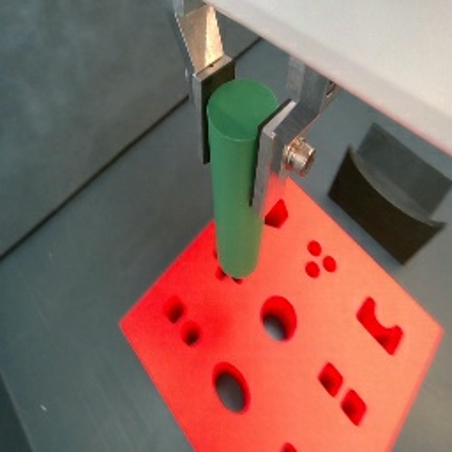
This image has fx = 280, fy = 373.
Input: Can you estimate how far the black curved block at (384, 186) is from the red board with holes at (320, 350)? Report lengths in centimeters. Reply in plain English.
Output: Around 23.2 centimeters, point to point.
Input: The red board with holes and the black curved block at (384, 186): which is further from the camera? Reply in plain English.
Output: The black curved block.
